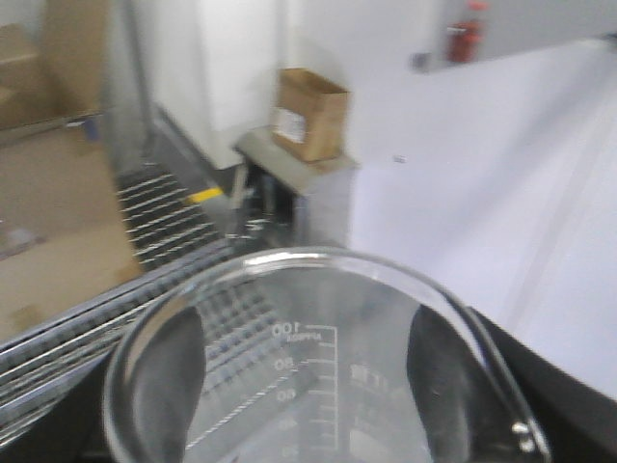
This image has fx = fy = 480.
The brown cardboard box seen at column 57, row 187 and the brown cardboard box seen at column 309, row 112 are 65.5 cm apart.
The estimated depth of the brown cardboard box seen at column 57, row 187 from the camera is 97.6 cm.
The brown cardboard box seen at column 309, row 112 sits 131.1 cm from the camera.
